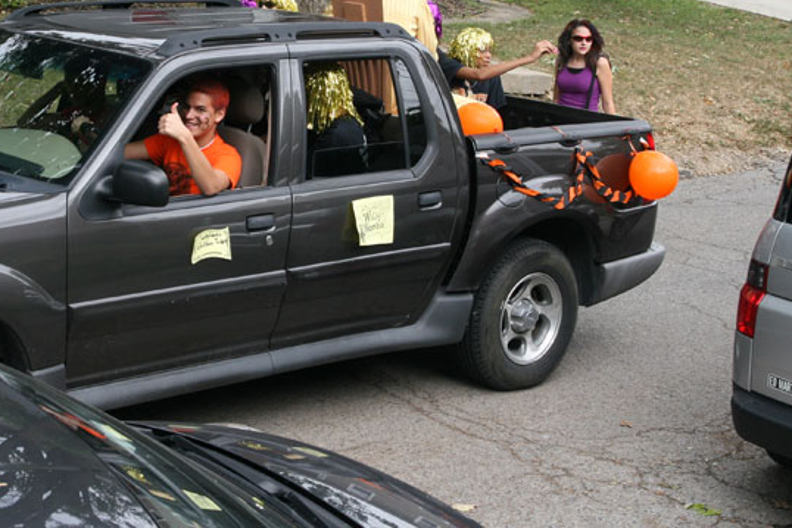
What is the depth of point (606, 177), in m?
6.43
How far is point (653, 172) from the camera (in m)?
6.35
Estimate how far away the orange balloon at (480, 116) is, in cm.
632.0
